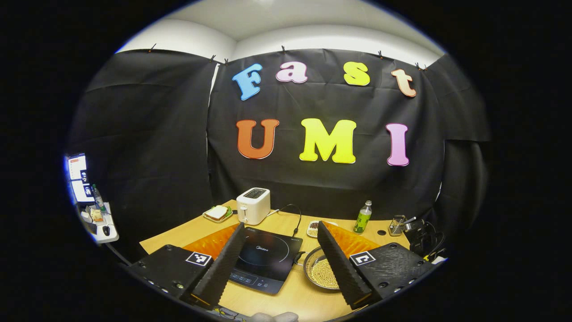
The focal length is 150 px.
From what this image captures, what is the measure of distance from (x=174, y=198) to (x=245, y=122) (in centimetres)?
79.8

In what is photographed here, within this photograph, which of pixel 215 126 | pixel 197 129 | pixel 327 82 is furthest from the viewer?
pixel 215 126

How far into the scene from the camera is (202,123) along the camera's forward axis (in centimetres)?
92.6

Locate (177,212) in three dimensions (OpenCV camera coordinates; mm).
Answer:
(-763, 397, 745)

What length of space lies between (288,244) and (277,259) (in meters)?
0.097

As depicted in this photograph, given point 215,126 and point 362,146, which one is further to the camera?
point 215,126

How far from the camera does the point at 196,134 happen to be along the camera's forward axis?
35.22 inches

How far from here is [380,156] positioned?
723 mm

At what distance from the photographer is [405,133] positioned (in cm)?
63.8

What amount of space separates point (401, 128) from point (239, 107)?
44.86 inches

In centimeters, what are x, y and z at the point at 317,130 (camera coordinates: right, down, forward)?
(20.0, -22.2, 83.5)

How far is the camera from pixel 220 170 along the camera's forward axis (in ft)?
3.303

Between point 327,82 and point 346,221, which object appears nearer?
point 346,221

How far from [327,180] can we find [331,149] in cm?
20.9

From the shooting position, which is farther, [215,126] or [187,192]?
[215,126]

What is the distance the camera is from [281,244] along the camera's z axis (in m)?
0.462

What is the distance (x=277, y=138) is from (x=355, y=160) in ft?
1.662

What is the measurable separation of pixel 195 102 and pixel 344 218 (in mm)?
1427

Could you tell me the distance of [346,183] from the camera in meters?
0.797

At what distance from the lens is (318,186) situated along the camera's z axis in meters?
0.850

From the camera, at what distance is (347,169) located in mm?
792

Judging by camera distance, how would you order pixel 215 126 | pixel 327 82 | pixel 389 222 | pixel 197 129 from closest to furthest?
pixel 389 222 → pixel 327 82 → pixel 197 129 → pixel 215 126

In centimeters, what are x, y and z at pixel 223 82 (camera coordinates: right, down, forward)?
(-54.0, -80.7, 99.4)
